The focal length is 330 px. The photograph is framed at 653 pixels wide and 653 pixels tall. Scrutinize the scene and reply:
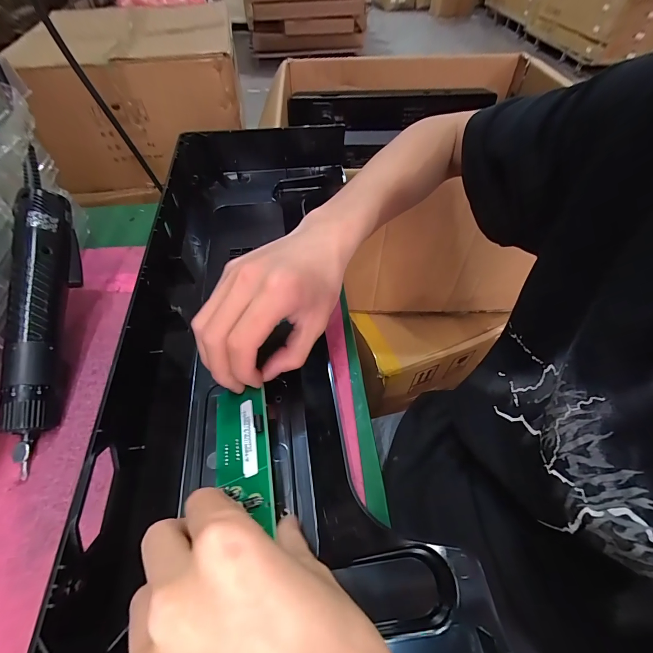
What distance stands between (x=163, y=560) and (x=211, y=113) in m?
0.98

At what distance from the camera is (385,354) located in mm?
588

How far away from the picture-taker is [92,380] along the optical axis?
269 mm

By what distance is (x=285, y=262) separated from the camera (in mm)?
218

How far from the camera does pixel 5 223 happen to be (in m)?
0.28

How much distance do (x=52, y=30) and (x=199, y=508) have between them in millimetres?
389

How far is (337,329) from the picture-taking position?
0.30m

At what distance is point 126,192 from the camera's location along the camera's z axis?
93.5 cm

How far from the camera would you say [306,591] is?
0.361 ft

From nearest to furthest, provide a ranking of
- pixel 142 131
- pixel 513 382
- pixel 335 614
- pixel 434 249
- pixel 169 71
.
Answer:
pixel 335 614, pixel 513 382, pixel 434 249, pixel 169 71, pixel 142 131

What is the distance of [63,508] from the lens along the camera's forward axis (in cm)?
20.8

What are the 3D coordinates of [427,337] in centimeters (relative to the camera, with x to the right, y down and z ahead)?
(19.2, 2.3, 63.8)

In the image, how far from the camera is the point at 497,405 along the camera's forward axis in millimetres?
317

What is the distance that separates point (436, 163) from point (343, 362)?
21.9cm

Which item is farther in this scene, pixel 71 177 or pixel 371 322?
pixel 71 177

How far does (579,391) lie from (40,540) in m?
0.36

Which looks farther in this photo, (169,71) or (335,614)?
(169,71)

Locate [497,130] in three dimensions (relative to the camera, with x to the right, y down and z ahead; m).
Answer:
(0.147, -0.169, 0.294)

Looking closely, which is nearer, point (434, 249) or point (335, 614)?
point (335, 614)

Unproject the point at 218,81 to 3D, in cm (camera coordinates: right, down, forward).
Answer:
(-24.6, -55.3, 75.8)

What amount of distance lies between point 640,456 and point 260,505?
22.6 cm

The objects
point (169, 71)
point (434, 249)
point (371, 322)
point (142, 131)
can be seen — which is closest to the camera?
point (434, 249)

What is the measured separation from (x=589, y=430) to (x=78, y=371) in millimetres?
391
